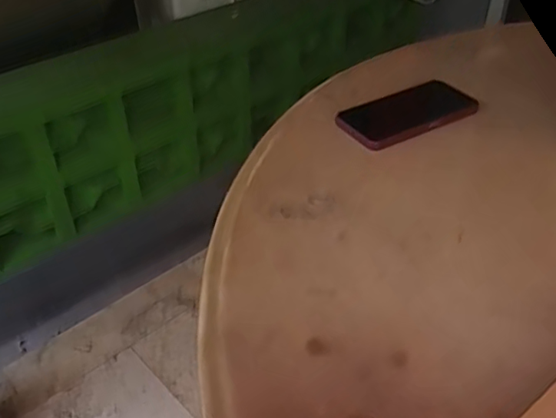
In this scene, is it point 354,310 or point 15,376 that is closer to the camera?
point 354,310

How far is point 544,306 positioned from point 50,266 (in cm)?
136.1

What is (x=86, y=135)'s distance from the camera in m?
1.438

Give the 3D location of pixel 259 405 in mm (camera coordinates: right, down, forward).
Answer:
(-13, 137, 401)

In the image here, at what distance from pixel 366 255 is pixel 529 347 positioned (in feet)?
0.488

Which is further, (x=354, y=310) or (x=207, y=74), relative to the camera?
(x=207, y=74)

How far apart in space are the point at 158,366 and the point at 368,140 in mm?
863

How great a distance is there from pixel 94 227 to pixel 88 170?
174 mm

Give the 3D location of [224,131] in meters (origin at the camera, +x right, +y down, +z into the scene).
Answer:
(-0.166, -0.240, 1.784)

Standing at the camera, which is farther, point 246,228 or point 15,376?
point 15,376

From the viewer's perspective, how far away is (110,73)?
57.60 inches

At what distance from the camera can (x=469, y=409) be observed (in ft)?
1.311

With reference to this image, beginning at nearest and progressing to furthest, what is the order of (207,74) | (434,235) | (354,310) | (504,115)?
(354,310) → (434,235) → (504,115) → (207,74)

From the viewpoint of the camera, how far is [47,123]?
4.365 feet

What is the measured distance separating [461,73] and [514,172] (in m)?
0.231

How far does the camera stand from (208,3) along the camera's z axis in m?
1.783

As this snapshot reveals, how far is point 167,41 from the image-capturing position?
1.589m

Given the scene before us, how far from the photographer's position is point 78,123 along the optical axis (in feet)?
4.594

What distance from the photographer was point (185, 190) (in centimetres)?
174.0

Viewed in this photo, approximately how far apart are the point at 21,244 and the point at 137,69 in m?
0.542

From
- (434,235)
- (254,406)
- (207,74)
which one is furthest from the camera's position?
(207,74)

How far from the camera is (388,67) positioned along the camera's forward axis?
0.798 metres

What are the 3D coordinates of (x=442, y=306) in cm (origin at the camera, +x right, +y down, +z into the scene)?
(13.2, 7.8, 46.0)
